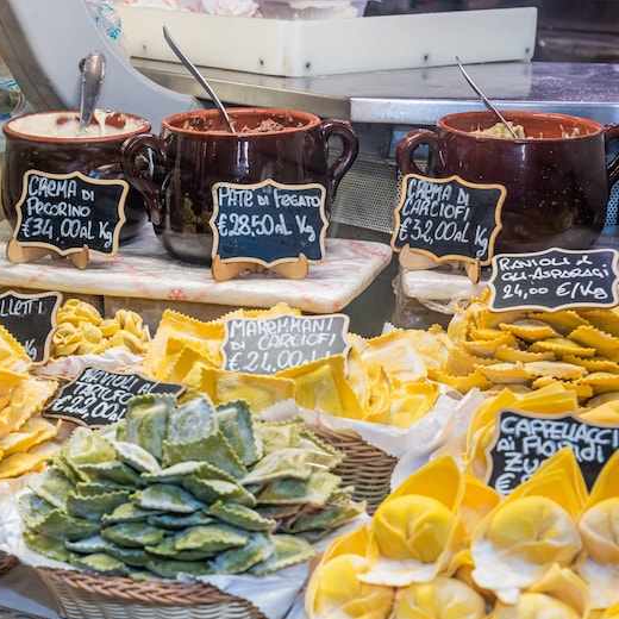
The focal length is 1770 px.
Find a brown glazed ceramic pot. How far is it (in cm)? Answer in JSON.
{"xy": [229, 161], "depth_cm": 180.9}
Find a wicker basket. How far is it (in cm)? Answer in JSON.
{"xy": [170, 616], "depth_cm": 136.0}
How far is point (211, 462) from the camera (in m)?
1.364
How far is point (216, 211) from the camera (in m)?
1.815
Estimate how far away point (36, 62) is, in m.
1.980
